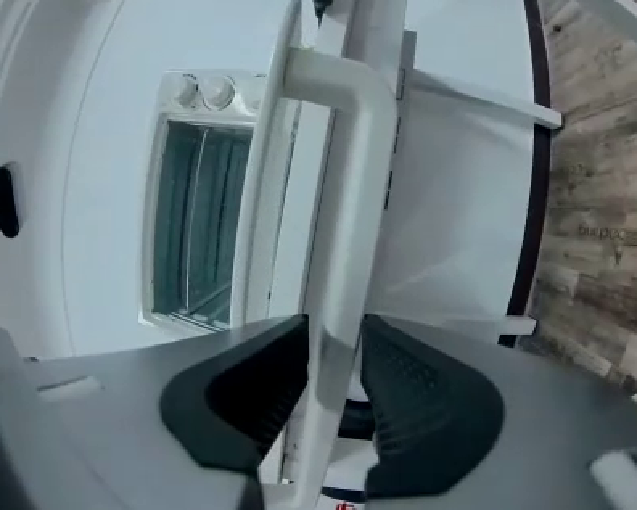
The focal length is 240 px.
Please identify which of point (539,76) and point (174,106) is nearest the camera. Reply in plain English. I'd say point (174,106).
Report the depth value at point (501,171). Reply in plain English. Roughly 666 mm from the viewpoint.
Give me the range from the camera to point (454,208). Reply in plain English. It's roughly 715 mm from the lens.
Depth to point (547,221), please. Reply in plain English. Approximately 663 mm.
how far away is point (419,238) from the camera in this shot
Reply in plain English. Roughly 751 mm from the viewpoint.
